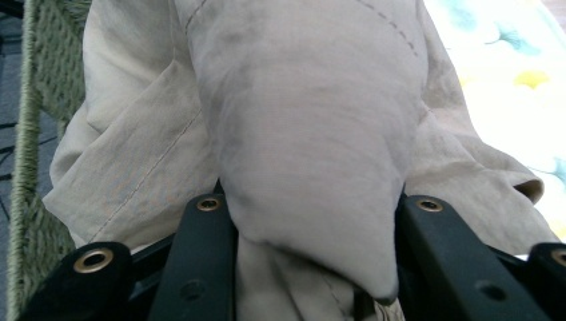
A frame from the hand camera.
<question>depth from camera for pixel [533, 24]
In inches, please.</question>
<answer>18.0 in from the camera.</answer>
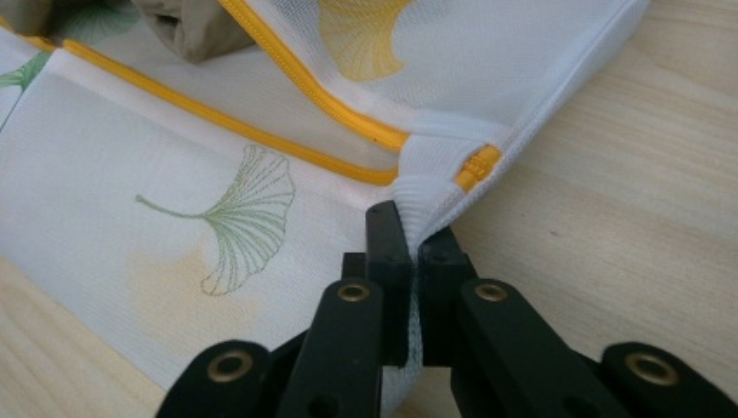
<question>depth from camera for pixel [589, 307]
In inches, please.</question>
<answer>4.1 in from the camera.</answer>
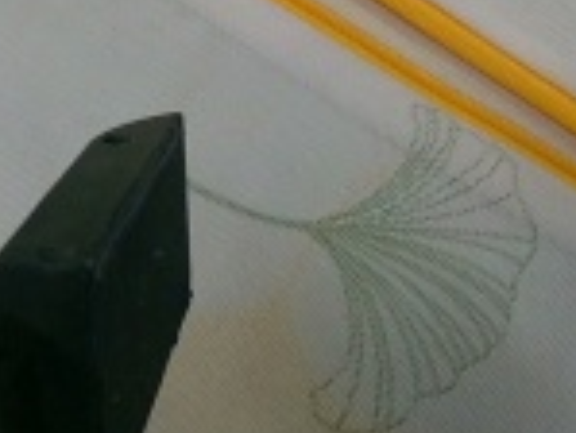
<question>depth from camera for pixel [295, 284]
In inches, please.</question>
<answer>5.2 in from the camera.</answer>
